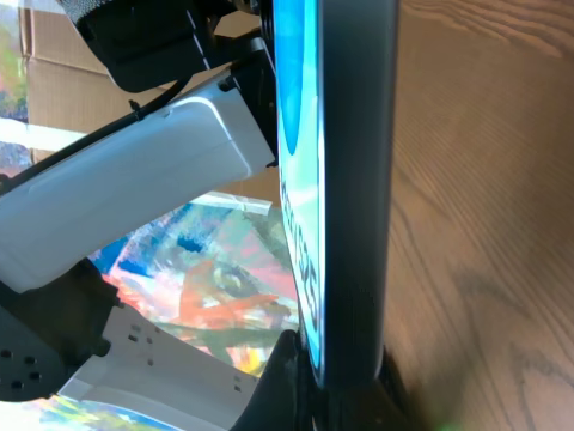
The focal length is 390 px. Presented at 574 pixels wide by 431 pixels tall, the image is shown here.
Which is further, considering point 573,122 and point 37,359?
point 573,122

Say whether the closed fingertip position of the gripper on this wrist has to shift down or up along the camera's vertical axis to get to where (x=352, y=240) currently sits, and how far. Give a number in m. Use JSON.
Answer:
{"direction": "up", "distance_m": 0.031}

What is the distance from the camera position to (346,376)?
66 mm

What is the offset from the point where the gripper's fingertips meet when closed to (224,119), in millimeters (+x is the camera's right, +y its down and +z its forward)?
(-38, -87, 119)

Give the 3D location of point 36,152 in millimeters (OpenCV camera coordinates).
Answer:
(-496, -125, 785)

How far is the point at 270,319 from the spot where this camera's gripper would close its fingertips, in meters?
1.085

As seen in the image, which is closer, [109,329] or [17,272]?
[17,272]

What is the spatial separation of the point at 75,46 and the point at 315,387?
78.6 cm

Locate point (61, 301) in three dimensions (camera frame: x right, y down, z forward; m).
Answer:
(-0.157, 0.060, 0.276)

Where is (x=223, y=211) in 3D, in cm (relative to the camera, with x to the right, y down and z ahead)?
(-15.1, -1.0, 93.5)

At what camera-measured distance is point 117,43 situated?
0.194 m

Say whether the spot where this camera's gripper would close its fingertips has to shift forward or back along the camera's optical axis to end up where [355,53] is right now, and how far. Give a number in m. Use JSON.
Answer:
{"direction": "back", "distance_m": 0.046}

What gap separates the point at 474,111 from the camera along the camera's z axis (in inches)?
16.13

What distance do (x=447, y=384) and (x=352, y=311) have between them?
38.7 centimetres

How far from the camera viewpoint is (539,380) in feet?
0.934

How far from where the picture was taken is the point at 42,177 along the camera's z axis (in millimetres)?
226

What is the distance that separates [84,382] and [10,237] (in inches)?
4.41

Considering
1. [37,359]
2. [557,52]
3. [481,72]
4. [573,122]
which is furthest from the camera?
[481,72]

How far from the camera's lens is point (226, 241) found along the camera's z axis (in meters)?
0.982

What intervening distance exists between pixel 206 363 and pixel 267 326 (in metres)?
0.848

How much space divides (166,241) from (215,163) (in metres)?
0.792

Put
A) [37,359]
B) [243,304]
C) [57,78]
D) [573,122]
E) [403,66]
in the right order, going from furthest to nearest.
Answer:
[243,304]
[57,78]
[403,66]
[573,122]
[37,359]

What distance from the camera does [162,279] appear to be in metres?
1.032

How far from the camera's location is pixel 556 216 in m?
0.293

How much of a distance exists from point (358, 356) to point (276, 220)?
89.2cm

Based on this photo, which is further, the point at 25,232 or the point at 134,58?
the point at 25,232

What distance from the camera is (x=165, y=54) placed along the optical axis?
7.95 inches
